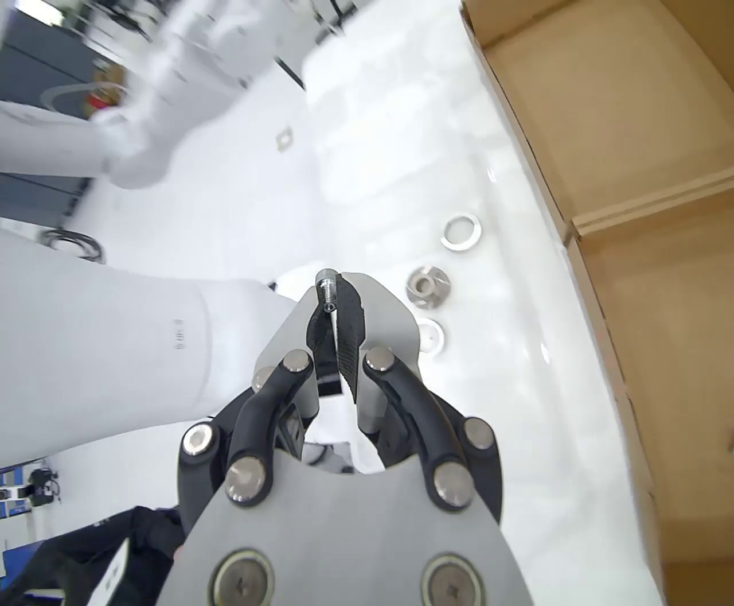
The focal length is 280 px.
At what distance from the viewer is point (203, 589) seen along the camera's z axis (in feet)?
0.14

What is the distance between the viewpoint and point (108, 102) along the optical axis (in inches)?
113.52

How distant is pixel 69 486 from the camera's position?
280.2cm

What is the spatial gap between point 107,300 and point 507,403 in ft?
1.49

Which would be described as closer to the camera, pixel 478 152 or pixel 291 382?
pixel 291 382

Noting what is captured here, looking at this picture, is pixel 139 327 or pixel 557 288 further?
pixel 139 327

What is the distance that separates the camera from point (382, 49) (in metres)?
0.45

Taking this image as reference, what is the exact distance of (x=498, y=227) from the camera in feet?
1.04

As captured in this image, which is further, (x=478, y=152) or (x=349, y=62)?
(x=349, y=62)

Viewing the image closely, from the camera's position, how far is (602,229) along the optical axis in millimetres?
210

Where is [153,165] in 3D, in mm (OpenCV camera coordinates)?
(-325, -210, 445)

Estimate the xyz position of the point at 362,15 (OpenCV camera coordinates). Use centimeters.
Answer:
(2.4, -52.2, 48.6)

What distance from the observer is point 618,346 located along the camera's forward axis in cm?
24.2

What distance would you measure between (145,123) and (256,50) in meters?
0.21

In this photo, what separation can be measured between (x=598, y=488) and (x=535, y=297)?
19.4cm

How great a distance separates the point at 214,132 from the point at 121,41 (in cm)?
200.3

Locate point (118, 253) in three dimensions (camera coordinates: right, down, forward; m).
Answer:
(-2.644, -0.447, 3.099)

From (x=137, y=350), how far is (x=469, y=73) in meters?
0.55

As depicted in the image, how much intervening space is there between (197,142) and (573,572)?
3355mm

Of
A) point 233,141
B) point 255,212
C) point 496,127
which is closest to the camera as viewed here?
point 496,127

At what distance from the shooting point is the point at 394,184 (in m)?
0.41

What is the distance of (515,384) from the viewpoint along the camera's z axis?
0.954 feet

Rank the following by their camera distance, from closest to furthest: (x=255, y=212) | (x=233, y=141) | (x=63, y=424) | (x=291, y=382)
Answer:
(x=291, y=382), (x=63, y=424), (x=255, y=212), (x=233, y=141)
